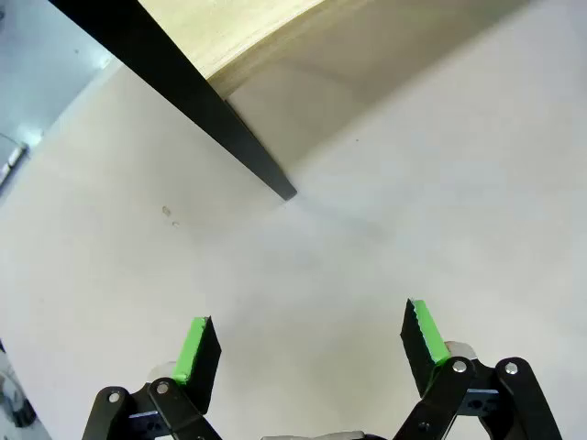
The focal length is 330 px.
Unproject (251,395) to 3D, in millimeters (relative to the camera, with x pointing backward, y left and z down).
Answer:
(-221, 35, 117)

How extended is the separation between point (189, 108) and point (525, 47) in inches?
12.02

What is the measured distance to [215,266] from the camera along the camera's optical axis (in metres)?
0.231

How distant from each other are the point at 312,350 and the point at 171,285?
11.4 centimetres

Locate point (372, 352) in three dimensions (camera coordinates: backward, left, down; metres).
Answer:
(-0.216, -0.050, 0.081)

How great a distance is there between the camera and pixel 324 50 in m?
0.236

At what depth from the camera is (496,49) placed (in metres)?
0.223

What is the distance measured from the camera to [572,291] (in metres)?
0.204

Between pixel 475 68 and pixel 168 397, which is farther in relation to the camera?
pixel 475 68

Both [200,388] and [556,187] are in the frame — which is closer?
[200,388]

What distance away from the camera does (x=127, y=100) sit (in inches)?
9.95

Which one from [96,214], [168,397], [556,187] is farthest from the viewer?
[96,214]

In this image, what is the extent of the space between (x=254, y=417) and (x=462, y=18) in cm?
37.7

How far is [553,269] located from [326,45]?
0.256m

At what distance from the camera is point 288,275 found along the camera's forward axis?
0.225 m

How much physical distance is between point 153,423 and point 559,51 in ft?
1.346

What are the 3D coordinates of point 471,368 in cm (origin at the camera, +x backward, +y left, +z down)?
(-8.3, -5.0, 3.9)

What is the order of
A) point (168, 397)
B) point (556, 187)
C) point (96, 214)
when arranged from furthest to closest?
point (96, 214)
point (556, 187)
point (168, 397)

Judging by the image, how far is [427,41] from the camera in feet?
0.751

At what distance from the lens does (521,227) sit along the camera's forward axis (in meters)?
0.212

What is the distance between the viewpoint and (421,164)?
0.222 meters

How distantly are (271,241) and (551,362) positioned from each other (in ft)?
0.816

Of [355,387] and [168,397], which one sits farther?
[355,387]
